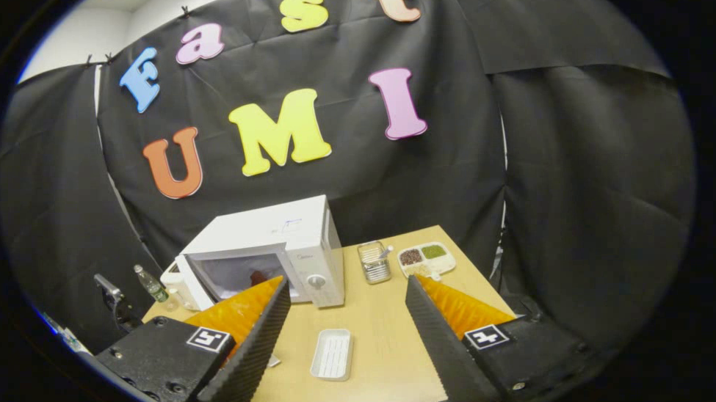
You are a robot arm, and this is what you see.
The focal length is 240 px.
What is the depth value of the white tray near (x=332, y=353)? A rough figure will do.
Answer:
0.41 m
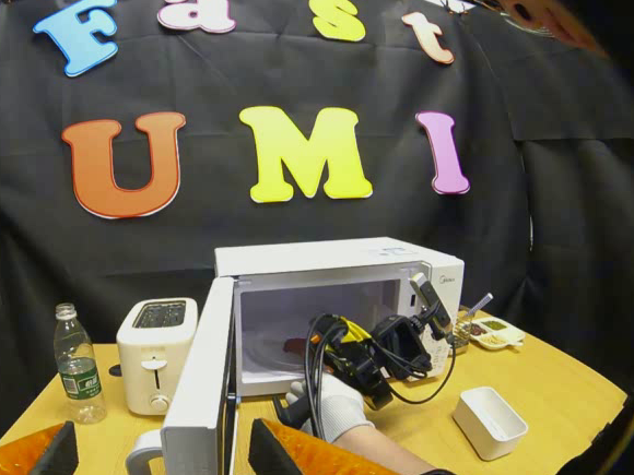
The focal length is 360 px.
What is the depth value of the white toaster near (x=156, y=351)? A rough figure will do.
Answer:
0.40 m
